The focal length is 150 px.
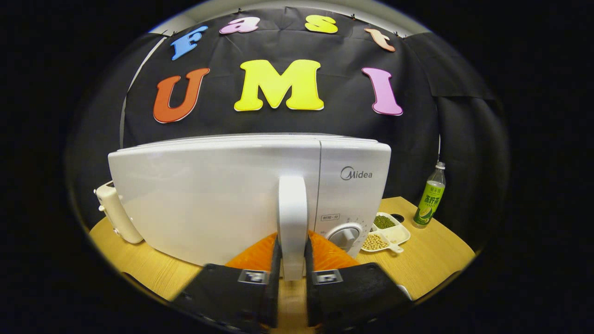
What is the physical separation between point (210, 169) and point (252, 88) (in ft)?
1.672

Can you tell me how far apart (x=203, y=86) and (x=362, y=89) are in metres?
0.647

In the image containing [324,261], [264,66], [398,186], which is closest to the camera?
[324,261]

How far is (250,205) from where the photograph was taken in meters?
0.113

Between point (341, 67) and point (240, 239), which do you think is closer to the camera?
point (240, 239)

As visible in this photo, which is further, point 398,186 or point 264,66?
point 398,186

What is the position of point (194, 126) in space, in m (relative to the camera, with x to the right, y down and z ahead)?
(-0.403, -0.182, 0.464)

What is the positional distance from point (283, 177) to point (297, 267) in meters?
0.097

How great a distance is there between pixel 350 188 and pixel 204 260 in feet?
0.707

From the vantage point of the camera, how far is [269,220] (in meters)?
0.118

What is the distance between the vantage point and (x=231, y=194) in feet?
0.358

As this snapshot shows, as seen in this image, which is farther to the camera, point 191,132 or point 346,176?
point 191,132

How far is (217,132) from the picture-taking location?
0.486m

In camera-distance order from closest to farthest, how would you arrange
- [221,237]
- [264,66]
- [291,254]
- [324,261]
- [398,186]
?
[324,261] < [291,254] < [221,237] < [264,66] < [398,186]

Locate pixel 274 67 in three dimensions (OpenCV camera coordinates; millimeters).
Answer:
(-86, -448, 458)

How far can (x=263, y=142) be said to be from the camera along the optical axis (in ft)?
0.332

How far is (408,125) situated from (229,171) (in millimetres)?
725

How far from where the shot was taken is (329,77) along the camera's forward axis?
474 mm

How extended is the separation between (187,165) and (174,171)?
2.0 centimetres

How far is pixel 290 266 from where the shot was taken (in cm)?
10.7

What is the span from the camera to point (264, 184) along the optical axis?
109 millimetres

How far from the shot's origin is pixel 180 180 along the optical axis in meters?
0.102

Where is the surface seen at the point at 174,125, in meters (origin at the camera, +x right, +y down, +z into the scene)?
(-0.508, -0.200, 0.440)
